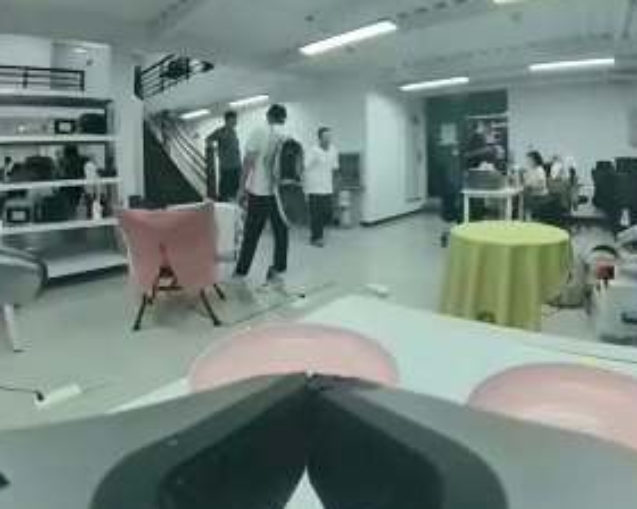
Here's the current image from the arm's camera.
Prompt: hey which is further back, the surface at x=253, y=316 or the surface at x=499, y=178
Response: The surface at x=499, y=178

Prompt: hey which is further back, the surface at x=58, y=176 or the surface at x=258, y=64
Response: The surface at x=258, y=64

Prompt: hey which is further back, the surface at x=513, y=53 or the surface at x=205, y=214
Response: The surface at x=513, y=53

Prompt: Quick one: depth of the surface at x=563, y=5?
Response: 2.78 m

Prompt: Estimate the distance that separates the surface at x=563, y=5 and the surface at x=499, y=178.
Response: 2.18 m

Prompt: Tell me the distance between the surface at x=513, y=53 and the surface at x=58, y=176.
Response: 6.35 m

